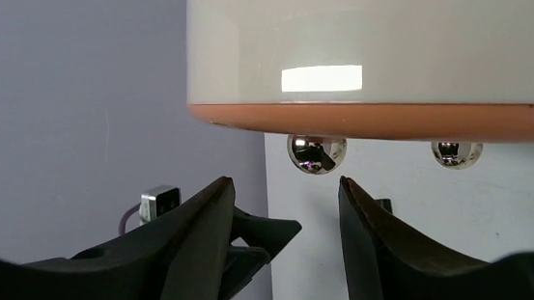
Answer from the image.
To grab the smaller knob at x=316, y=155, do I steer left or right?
Right
